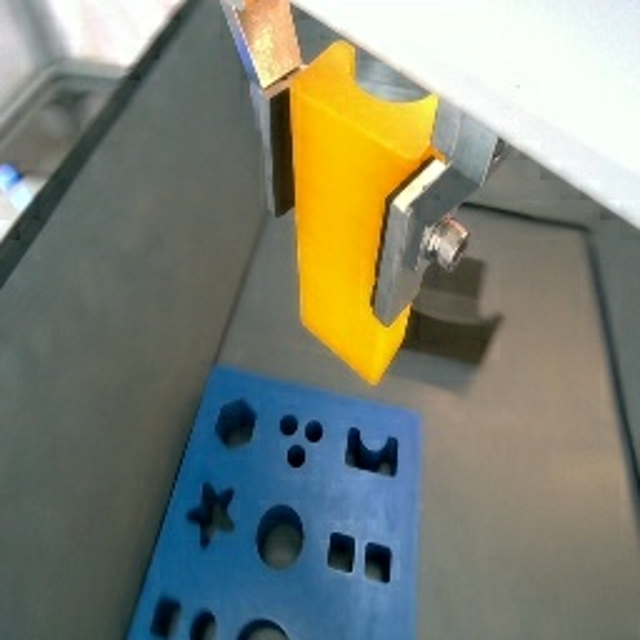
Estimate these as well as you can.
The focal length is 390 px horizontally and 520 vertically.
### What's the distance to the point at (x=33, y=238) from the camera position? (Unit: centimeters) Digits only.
36.4

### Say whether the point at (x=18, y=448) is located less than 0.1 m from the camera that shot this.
no

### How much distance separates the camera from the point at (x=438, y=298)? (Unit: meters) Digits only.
0.532

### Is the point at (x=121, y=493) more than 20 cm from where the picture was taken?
yes

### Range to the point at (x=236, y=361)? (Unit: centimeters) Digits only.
49.6

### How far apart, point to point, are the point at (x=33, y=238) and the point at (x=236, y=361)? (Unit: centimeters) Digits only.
23.2

